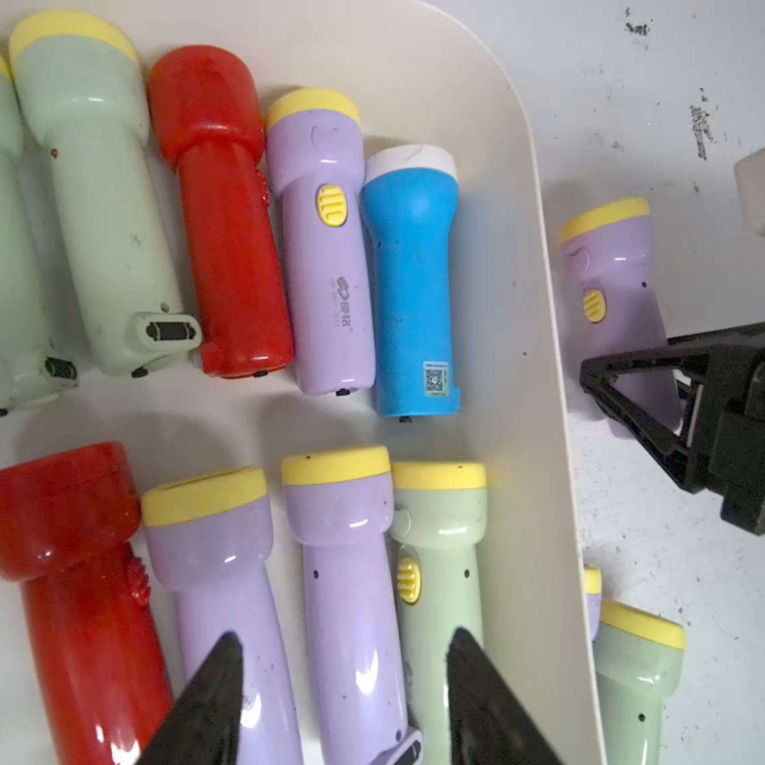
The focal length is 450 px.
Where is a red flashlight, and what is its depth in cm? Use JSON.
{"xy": [205, 107], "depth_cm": 17.7}
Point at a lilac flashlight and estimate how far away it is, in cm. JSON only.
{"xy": [338, 489], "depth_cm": 17.0}
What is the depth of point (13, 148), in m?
0.159
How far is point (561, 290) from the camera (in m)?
0.287
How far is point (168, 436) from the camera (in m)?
0.192
